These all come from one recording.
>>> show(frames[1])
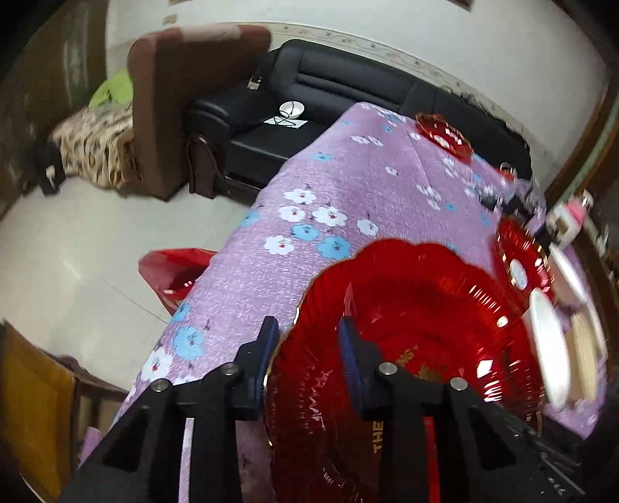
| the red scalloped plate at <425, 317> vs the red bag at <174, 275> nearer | the red scalloped plate |
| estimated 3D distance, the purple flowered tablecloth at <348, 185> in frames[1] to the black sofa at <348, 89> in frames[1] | 1244 millimeters |
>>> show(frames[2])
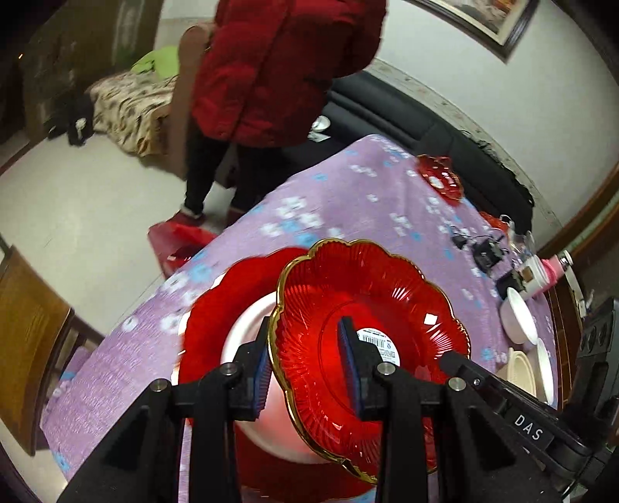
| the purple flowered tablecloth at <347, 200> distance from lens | 340 millimeters |
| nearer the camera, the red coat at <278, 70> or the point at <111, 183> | the red coat at <278, 70> |
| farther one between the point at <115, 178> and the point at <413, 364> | the point at <115, 178> |
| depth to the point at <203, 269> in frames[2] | 207 millimeters |
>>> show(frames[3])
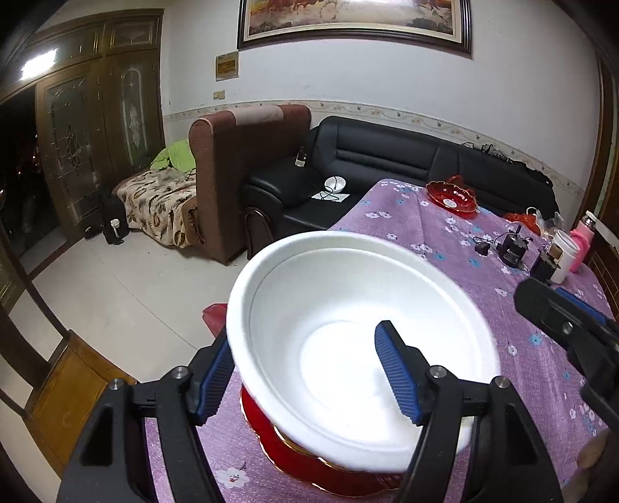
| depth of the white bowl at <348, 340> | 134 millimeters |
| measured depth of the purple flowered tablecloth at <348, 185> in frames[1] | 230 millimeters |
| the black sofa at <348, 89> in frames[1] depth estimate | 1079 millimeters |
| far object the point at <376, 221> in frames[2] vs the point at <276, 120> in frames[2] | the point at <276, 120> in frames[2] |
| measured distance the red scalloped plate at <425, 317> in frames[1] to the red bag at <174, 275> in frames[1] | 752 millimeters |
